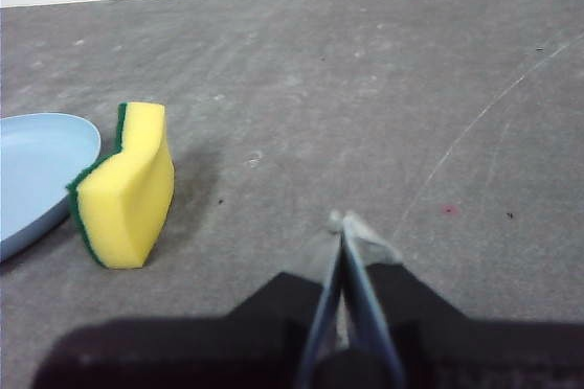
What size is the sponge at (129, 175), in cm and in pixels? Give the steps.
Physical size ≈ 10.8 cm
Opposite edges: (91, 253), (163, 108)
Size in pixels = √((163 - 91)² + (253 - 108)²) = 162 px
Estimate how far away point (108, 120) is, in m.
0.46
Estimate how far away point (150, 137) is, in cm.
31.1
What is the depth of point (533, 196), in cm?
31.0
